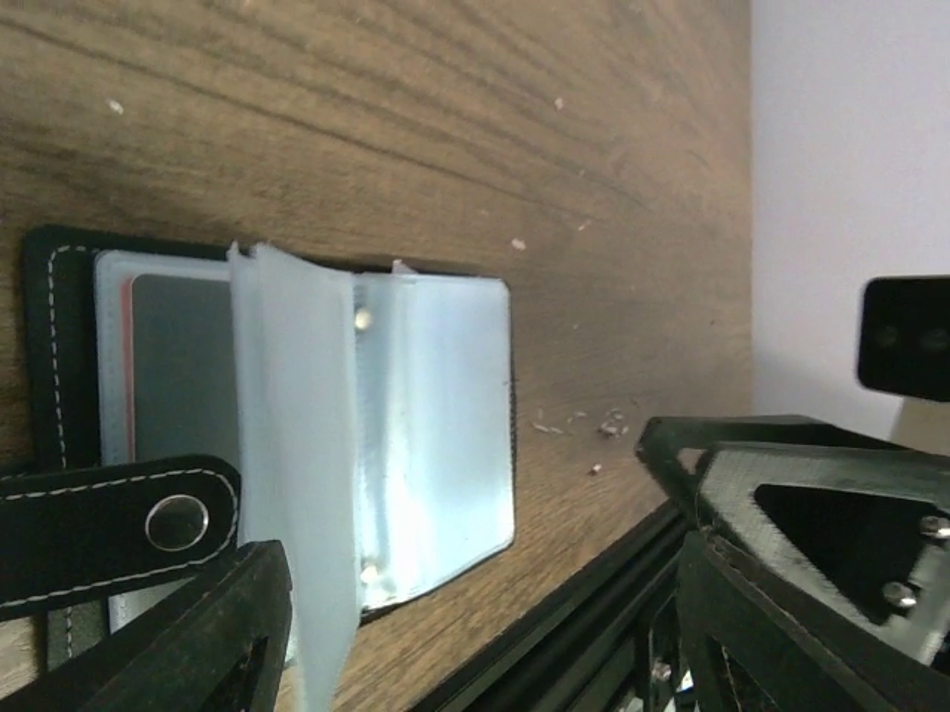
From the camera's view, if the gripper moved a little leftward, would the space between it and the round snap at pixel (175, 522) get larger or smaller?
Smaller.
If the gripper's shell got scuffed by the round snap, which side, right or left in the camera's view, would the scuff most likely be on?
Left.
